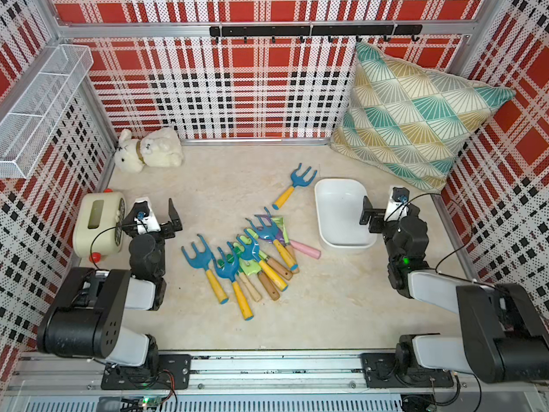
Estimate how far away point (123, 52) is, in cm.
98.7
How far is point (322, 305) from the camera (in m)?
0.856
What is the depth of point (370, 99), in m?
0.981
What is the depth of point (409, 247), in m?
0.677
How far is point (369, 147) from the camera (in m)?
1.066
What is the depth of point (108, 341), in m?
0.456
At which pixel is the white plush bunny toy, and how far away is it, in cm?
(160, 147), 106.9 cm
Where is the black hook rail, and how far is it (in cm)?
(389, 31), 91.1 cm
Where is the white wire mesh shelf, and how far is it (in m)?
(16, 144), 0.707 m
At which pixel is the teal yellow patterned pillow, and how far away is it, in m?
(398, 116), 0.940 m
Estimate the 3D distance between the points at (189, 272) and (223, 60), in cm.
66.1
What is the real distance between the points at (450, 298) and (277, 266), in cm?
45.4
